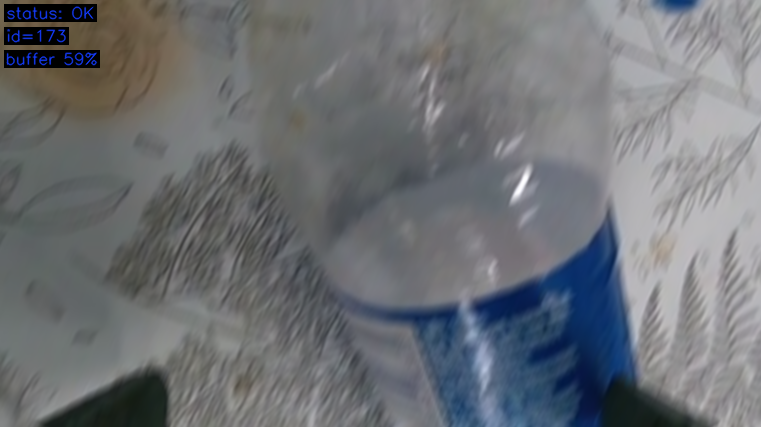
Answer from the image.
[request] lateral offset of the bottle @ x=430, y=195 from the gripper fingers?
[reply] 10 millimeters right or so.
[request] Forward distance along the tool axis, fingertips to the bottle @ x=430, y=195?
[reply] 18 millimeters ahead.
